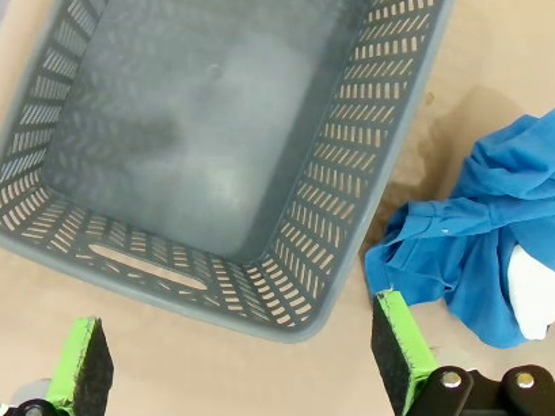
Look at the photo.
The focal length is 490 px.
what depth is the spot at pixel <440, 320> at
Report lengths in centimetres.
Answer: 49.4 cm
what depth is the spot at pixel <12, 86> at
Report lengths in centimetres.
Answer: 34.1 cm
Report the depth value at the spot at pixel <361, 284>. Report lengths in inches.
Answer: 18.0 in
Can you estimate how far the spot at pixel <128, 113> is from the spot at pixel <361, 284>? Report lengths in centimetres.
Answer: 26.1 cm
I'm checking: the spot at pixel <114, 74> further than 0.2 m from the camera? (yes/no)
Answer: Yes
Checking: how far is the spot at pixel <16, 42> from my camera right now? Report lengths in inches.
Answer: 13.2 in
